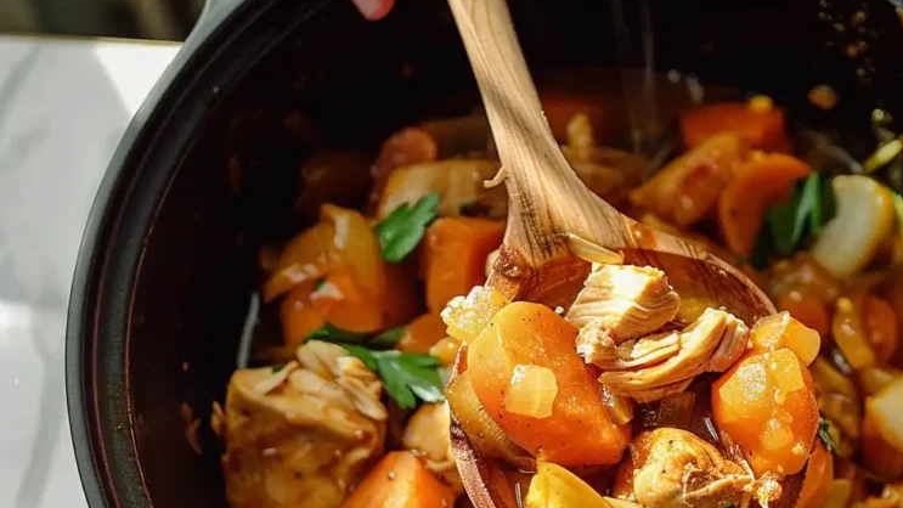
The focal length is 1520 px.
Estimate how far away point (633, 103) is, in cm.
39.6
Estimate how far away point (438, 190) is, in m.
0.376
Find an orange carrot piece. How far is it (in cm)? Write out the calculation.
Pixel: (574, 387)
Opposite edges: (491, 320), (605, 464)
Size in pixels = √((605 - 491)² + (464 - 320)²) = 184 px
Actual size ≈ 3.6 cm
Distance from the camera = focal length × actual size / size in pixels = 1520 × 3.6 / 184 = 29.7 cm
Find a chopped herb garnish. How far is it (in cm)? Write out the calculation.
Pixel: (390, 363)
Opposite edges: (323, 325), (445, 396)
Size in pixels = √((445 - 323)² + (396 - 325)²) = 141 px
Actual size ≈ 3.3 cm
Distance from the camera = focal length × actual size / size in pixels = 1520 × 3.3 / 141 = 35.6 cm
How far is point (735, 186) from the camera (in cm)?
37.7
